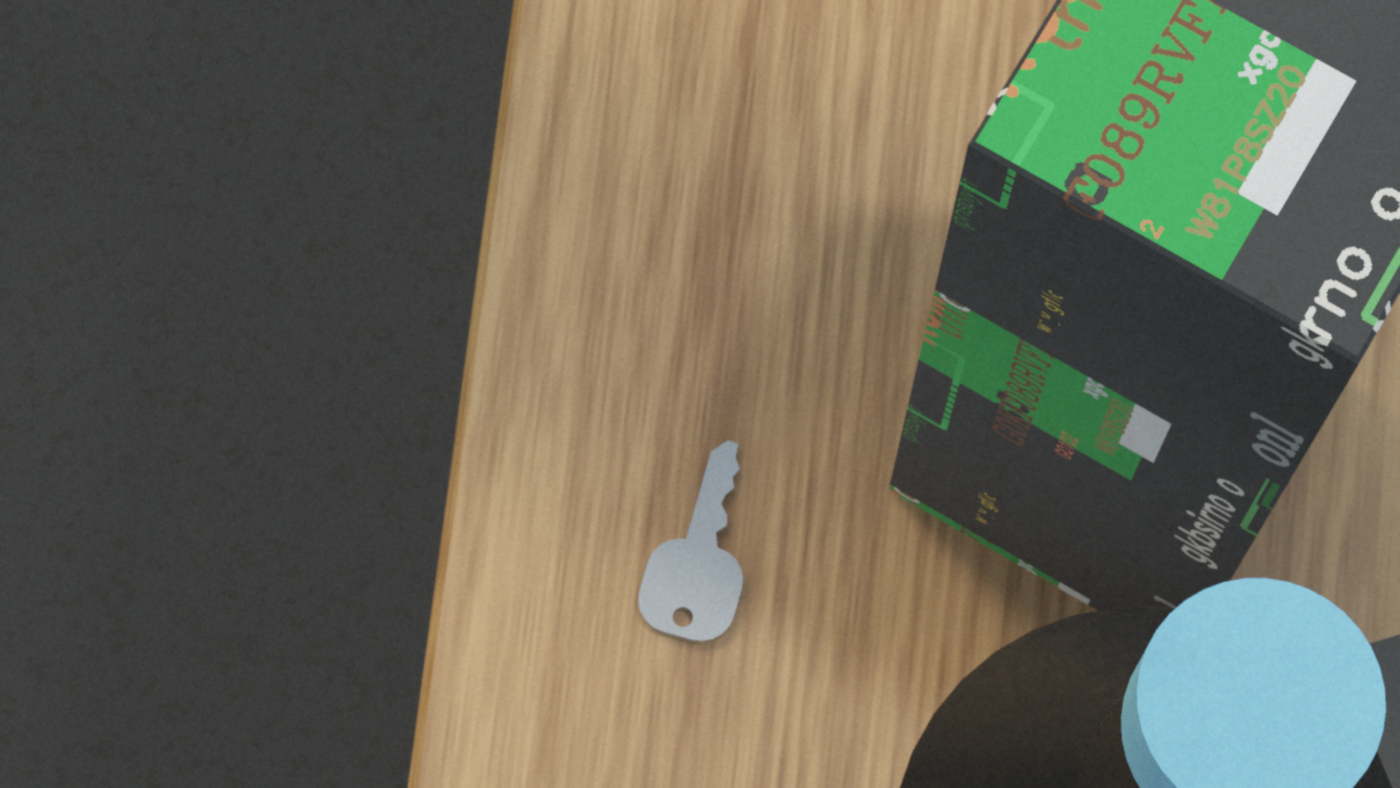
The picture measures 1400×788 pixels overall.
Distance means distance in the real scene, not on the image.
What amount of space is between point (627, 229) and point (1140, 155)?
227mm

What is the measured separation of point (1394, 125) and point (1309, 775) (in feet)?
0.504

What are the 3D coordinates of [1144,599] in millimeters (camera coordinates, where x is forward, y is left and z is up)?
(787, -84, -39)

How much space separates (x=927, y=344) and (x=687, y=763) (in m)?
0.123

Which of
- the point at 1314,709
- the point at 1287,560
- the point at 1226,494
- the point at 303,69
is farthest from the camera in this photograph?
the point at 303,69

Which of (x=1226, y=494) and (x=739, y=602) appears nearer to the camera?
(x=1226, y=494)

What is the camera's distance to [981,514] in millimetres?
797

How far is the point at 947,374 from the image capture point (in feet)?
2.391

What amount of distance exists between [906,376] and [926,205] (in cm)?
3.6

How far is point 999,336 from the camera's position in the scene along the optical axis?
2.277 ft

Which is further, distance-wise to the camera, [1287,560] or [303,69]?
[303,69]

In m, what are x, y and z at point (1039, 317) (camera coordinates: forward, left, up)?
(0.674, -0.055, 0.012)

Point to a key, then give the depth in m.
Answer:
(697, 565), 0.811 m

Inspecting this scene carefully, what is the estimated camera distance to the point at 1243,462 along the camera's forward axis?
0.682 meters

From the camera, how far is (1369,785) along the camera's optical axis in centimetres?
60.0

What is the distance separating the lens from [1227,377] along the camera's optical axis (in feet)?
2.131

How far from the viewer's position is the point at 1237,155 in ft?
2.036

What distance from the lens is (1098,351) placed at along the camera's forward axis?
2.207 ft
